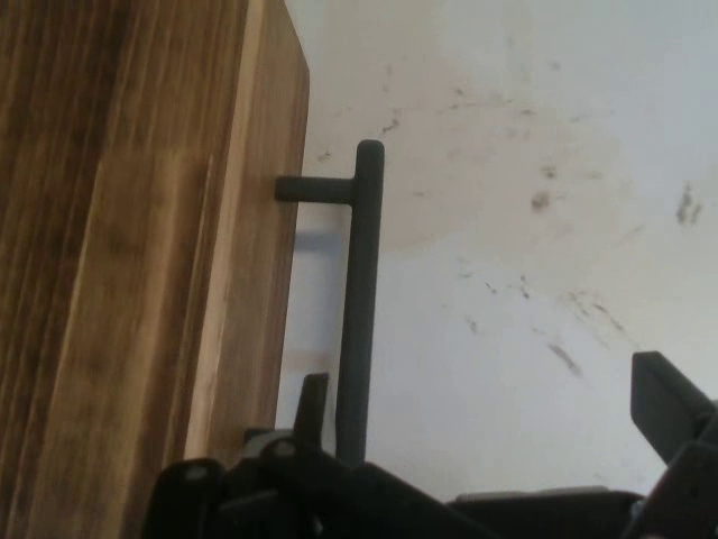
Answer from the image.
1. Give me the depth of the spot at (533,83).
(1) 22 centimetres
(2) 80 centimetres
(3) 42 centimetres
(4) 152 centimetres
3
2. What's the length of the vector from the spot at (522,67) to the spot at (336,161)?
(1) 13 centimetres
(2) 8 centimetres
(3) 4 centimetres
1
3. In the actual world, the spot at (401,49) is how far from the spot at (392,36)? [centimetres] Roughly is fine.
1 centimetre.
4. Compute the depth of the spot at (401,49) in camera coordinates.
(1) 74 centimetres
(2) 43 centimetres
2
5. Let me check the distance from the spot at (301,151) to the spot at (441,374).
(1) 34 centimetres
(2) 154 centimetres
(3) 72 centimetres
(4) 16 centimetres
4
6. Give me the range from the camera to the spot at (392,36).
(1) 44 centimetres
(2) 27 centimetres
1
